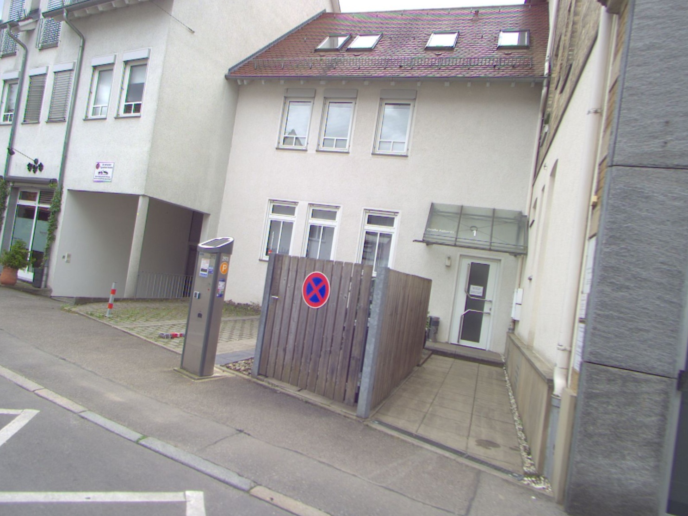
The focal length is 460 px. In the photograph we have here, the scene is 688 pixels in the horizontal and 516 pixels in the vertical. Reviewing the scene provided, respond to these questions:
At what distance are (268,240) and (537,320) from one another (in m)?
7.87

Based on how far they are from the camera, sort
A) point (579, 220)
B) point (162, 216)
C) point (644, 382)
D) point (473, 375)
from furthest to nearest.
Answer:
point (162, 216), point (473, 375), point (579, 220), point (644, 382)

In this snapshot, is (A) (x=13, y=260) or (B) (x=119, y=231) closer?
(A) (x=13, y=260)

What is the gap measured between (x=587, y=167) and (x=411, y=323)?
3.26 m

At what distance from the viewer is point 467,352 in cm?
1081

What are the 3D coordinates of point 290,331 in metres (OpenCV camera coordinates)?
(-0.67, 0.88, 5.59)

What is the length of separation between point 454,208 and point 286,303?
742 cm

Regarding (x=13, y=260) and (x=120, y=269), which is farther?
(x=120, y=269)

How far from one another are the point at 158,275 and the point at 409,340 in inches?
458

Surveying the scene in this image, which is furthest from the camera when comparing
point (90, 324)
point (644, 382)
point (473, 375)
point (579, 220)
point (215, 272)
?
point (473, 375)

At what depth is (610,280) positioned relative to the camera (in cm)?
357

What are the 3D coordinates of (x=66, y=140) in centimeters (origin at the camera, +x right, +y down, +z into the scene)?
(-792, -321, 1247)

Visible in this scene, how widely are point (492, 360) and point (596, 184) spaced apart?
6690 millimetres

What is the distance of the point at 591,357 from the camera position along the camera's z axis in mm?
3550

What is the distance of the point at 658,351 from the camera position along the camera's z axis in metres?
3.43

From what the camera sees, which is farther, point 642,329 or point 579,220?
point 579,220

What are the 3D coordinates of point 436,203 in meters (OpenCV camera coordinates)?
(2.37, -1.35, 12.09)

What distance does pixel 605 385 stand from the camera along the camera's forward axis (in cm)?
351

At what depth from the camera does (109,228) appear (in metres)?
13.8

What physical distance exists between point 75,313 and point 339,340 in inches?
249

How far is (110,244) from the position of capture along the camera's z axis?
45.5 feet

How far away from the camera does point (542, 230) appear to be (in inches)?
325

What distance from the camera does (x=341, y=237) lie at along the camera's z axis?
41.6ft
